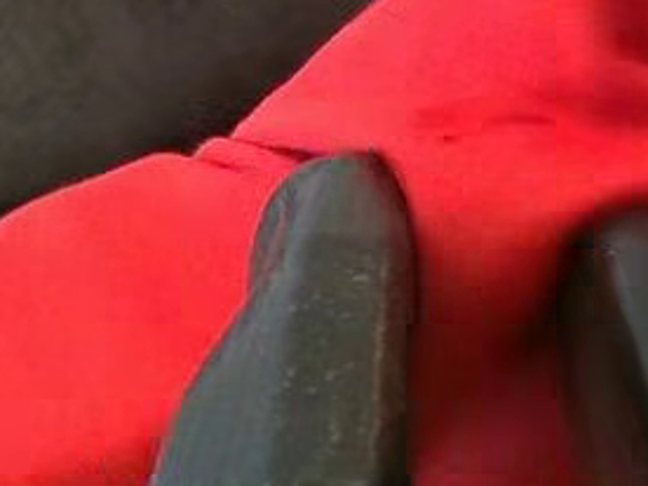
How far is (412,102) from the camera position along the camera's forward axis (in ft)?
0.301

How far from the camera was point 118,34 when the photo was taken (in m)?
0.526

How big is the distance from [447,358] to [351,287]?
1.5cm

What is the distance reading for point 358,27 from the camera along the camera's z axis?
11.5 cm

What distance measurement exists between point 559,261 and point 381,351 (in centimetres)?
1.9

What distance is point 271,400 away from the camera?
60mm

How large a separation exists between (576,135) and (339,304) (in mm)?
27

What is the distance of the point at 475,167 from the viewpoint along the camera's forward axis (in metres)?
0.078

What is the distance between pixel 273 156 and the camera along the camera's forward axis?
0.116 m

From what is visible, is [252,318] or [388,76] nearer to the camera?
[252,318]

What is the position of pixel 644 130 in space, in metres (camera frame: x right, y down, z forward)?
(0.027, -0.009, 0.077)

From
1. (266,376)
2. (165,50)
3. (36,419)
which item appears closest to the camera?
(266,376)

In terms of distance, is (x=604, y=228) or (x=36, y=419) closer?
(x=604, y=228)

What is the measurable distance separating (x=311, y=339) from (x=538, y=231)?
0.022 metres

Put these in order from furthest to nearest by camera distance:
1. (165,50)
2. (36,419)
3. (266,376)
(165,50) → (36,419) → (266,376)

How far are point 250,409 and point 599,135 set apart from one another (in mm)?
38

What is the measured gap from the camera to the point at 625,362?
0.064 m

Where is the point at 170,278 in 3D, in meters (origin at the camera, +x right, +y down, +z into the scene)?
(-0.017, 0.004, 0.108)

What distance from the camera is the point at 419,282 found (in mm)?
74

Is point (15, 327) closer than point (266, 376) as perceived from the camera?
No

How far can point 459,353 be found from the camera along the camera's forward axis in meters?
0.078

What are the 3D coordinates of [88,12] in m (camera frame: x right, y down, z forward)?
(-0.128, -0.126, 0.524)
